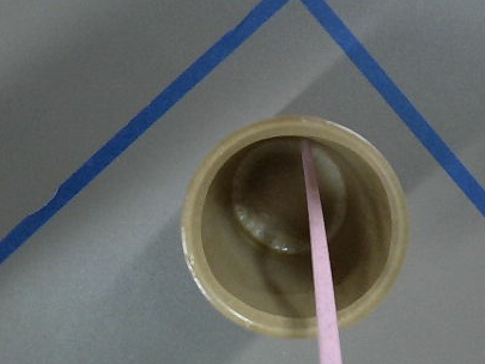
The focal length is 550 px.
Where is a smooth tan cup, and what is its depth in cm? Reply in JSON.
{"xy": [244, 213], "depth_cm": 28.7}
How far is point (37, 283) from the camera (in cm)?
32.9
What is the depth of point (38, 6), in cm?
30.8
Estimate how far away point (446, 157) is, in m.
0.320
